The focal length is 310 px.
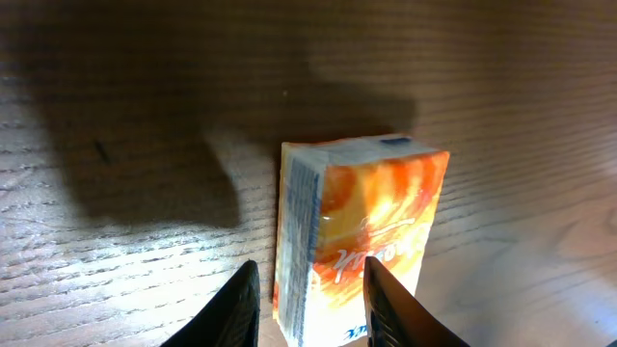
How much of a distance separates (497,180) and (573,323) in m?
0.285

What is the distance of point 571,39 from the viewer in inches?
5.88

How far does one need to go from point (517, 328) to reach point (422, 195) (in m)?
0.245

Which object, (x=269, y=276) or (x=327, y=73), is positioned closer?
(x=327, y=73)

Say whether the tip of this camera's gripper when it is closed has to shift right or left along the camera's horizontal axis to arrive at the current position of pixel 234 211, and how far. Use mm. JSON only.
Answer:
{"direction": "left", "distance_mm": 24}

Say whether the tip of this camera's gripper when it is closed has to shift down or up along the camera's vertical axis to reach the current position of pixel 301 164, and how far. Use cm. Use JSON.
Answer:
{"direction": "up", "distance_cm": 3.7}

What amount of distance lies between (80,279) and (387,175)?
9.6 centimetres

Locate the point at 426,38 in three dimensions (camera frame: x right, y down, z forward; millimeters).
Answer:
(44, -49, 113)

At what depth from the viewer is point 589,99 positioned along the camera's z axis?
177 millimetres

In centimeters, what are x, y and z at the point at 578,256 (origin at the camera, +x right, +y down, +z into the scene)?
(23.2, 7.2, 26.3)

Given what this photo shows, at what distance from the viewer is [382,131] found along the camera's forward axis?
0.120 metres

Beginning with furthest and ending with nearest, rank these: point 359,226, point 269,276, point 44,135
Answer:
point 269,276 > point 359,226 > point 44,135

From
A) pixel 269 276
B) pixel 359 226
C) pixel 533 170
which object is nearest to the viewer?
pixel 359 226

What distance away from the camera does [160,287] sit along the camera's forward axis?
0.103 m

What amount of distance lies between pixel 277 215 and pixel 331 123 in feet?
0.124

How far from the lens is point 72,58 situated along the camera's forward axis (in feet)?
0.236

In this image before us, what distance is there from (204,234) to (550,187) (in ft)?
0.690

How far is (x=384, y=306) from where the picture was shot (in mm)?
78

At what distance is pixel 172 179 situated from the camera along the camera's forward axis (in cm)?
9.2

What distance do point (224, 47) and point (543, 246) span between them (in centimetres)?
25.4

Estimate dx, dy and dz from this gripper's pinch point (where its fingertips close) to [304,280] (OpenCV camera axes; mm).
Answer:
(0, -1, 3)

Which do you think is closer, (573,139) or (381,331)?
(381,331)

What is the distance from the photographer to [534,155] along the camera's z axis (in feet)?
0.571

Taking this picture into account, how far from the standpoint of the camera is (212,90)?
88mm

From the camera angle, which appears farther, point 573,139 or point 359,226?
point 573,139

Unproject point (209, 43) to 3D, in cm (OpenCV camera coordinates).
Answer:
(-2.6, -3.4, 8.3)

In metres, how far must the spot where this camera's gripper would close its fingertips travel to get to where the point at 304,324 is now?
0.016
